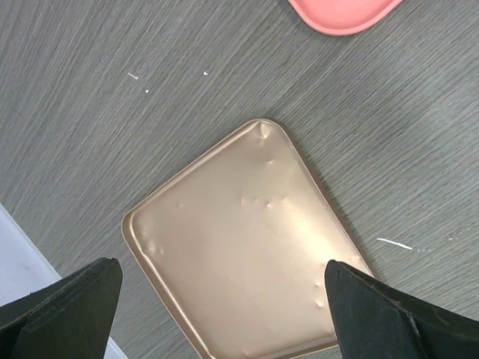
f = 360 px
- Could you work out how far sideways the hand must move to line up with the pink tray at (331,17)?
- 6.8 cm to the right
- Along the direction of approach, how far does the pink tray lie ahead of the tips?
- 15.7 cm
